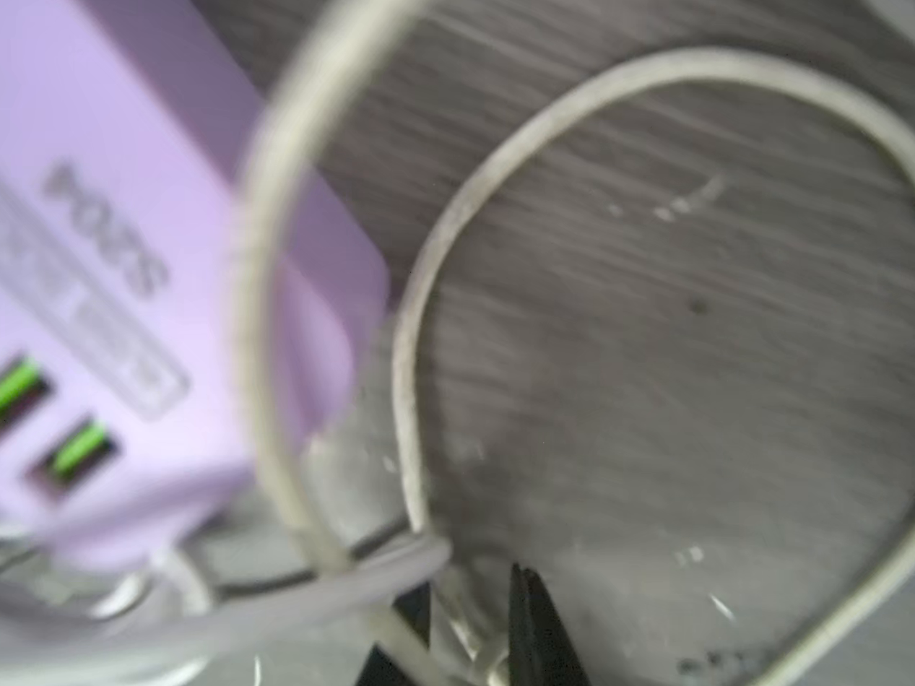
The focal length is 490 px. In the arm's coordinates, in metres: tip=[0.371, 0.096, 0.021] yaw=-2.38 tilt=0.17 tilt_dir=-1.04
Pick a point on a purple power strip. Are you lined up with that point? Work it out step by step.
Purple power strip: at (38, 107)
Where the gripper would land: (483, 562)
Offset right in the picture ≈ -0.042 m
Offset up in the picture ≈ 0.080 m
Picture right, in the arm's axes = (cos(yaw), sin(yaw)) = (cos(-2.38), sin(-2.38)) = (-0.724, -0.690)
Picture up, in the arm's axes = (-sin(yaw), cos(yaw)) = (0.690, -0.724)
Move = offset right × picture right + offset up × picture up = -0.042 × (-0.724, -0.690) + 0.080 × (0.690, -0.724) = (0.086, -0.029) m
New position = tip + move = (0.371, 0.096) + (0.086, -0.029) = (0.457, 0.067) m
Distance to move = √(0.086² + (-0.029)²) = 0.091 m
Lined up (within 0.02 m)? 0.091 ≥ 0.02, so no
